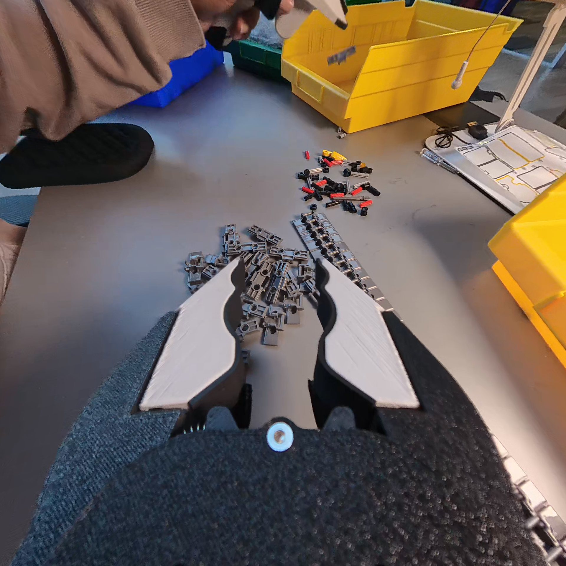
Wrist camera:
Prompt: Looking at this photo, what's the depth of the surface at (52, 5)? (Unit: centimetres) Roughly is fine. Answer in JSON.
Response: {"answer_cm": 21}

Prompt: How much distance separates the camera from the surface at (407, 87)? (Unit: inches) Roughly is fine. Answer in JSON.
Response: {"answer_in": 14}

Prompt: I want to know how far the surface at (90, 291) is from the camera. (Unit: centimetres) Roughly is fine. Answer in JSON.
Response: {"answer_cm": 21}

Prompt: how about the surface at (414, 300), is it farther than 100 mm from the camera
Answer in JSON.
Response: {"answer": true}

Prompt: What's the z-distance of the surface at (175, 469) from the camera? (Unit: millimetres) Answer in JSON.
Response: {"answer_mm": 47}

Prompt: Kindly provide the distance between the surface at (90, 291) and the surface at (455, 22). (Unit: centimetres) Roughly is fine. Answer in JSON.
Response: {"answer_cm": 69}

